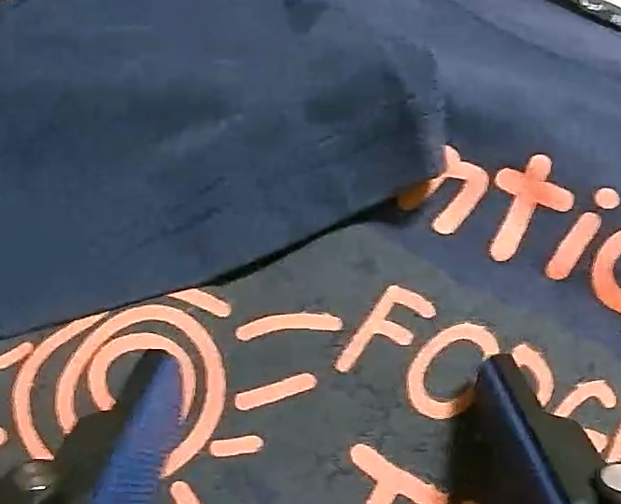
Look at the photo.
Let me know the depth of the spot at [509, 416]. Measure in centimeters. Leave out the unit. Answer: 9.3
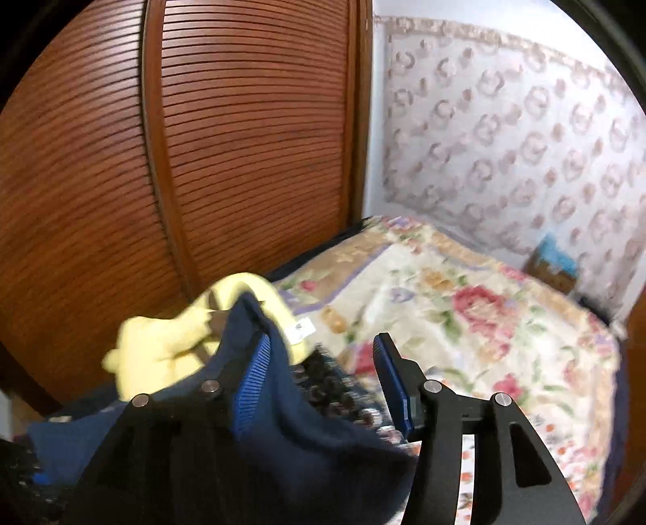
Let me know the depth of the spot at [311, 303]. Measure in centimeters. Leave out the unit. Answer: 69.2
